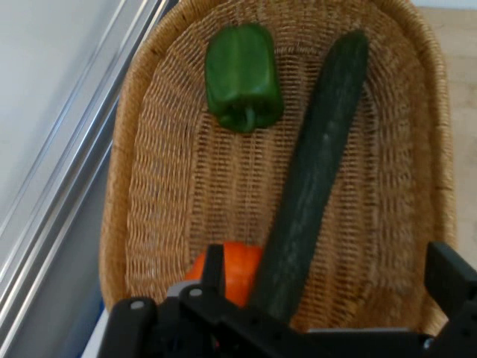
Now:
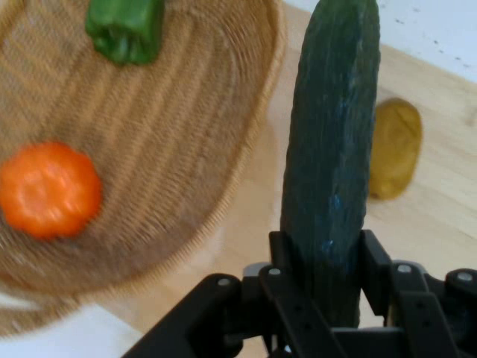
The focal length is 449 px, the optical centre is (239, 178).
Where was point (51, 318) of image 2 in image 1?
out of view
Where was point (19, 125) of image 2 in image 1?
[172, 227]
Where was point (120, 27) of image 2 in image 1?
[246, 99]
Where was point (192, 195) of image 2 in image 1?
[376, 250]
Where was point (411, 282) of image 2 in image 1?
on the gripper
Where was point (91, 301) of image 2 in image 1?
out of view
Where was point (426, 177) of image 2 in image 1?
out of view
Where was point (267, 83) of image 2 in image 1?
[442, 108]
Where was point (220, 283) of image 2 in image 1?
on the gripper
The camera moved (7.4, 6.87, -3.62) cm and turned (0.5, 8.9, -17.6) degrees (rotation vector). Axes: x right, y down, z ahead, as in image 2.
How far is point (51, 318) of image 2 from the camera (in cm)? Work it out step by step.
In image 1: out of view, so can't triangulate
Depth by eye ≈ 31.7 cm
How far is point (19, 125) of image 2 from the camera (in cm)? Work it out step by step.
In image 1: (172, 227)
Lens distortion: small
With the camera's turn undone = (172, 227) rotated by (-0.5, -8.9, 17.6) degrees = (86, 199)
Shift in y = 199 - 125 = 74 px
Pixels from centre = 199 - 178 = 21 px
Depth = (focal length * move down - pixels from centre * move ahead) / shift = (449 * 6.87 - 21 * (-3.62)) / 74 = (3084.63 - (-76.02)) / 74 = 3160.65 / 74 = 42.7 cm
